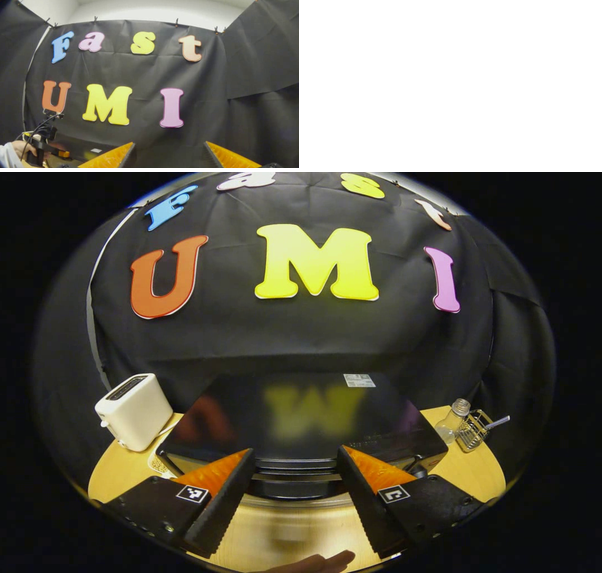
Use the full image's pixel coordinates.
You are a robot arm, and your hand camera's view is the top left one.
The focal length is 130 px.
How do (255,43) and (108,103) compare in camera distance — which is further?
(108,103)

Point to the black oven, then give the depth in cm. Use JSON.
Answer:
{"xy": [81, 150], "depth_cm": 78.7}

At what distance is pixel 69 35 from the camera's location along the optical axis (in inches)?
42.37

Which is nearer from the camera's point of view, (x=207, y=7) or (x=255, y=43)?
(x=255, y=43)

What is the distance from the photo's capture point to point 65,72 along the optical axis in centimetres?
97.0

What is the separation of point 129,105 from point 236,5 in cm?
285.9

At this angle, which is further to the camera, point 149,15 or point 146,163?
point 149,15

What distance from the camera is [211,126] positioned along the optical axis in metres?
0.81

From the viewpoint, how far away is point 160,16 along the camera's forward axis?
1204 millimetres

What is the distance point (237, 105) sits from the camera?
2.398 ft

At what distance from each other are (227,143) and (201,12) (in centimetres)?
205.1

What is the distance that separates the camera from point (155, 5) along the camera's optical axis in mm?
1731

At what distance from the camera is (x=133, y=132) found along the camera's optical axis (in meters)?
0.84

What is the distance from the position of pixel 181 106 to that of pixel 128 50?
65.4 centimetres

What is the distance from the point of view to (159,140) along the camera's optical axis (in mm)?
820

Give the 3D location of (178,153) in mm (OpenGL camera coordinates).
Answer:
(187, -563, -785)

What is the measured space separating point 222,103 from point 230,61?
1.324 ft

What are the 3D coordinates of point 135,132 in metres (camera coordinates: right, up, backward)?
(-0.104, -0.374, -0.843)
